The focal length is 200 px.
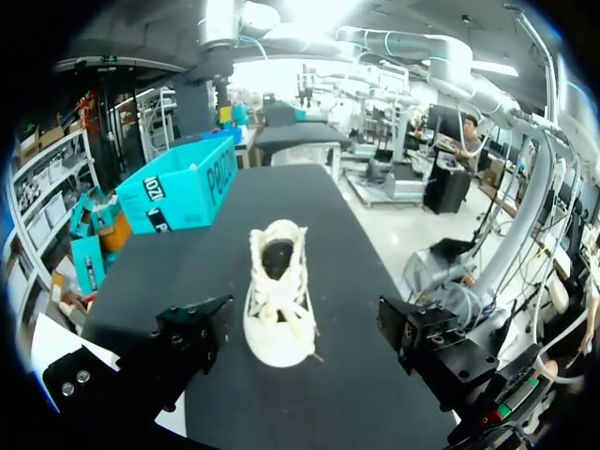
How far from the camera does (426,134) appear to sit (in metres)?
1.915

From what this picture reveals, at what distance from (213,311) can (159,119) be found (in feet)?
14.904

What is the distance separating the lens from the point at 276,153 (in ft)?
4.690

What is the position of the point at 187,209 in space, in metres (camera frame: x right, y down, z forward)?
(-0.299, -0.057, 0.419)

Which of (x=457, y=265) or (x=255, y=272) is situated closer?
(x=255, y=272)

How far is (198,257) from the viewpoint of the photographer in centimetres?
37.4

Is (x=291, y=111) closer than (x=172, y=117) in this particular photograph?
Yes

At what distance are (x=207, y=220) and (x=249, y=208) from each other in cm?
12.5

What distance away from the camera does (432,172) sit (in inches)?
72.22

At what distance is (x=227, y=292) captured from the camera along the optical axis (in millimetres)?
312

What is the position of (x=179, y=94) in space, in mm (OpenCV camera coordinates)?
(-1176, -1260, 1174)

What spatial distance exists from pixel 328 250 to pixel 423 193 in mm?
2069

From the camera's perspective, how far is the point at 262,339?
209 millimetres

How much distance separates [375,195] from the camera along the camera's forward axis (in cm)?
201.4

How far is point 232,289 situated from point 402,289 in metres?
1.033

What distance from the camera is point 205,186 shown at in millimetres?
427

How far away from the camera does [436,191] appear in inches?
72.66

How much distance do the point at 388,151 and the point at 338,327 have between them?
2.450 metres

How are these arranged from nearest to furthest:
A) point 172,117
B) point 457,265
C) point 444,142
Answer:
1. point 457,265
2. point 444,142
3. point 172,117

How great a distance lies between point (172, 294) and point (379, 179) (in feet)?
7.983

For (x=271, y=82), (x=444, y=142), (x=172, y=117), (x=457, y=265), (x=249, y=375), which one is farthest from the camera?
(x=271, y=82)

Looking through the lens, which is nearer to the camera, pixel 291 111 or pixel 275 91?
pixel 291 111

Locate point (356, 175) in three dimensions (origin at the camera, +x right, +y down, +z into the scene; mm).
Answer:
(616, -732, 2432)
